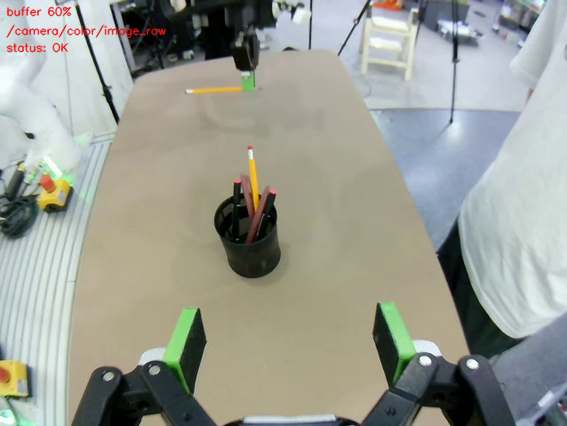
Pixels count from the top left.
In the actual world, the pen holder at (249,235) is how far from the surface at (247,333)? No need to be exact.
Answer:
roughly 13 cm
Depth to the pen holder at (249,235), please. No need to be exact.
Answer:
Approximately 43 cm.
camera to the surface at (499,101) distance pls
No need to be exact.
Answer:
The camera is 232 cm from the surface at (499,101).
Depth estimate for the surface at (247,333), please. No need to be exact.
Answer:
I'd say 42 cm.
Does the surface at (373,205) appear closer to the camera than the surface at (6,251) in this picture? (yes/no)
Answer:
Yes.
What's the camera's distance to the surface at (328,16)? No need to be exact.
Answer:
It's roughly 330 cm from the lens.
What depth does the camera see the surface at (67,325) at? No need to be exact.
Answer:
Approximately 55 cm.
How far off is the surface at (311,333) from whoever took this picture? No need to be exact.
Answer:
About 42 cm.
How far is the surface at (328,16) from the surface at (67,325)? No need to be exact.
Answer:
I'd say 388 cm.
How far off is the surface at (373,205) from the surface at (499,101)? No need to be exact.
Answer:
271 cm
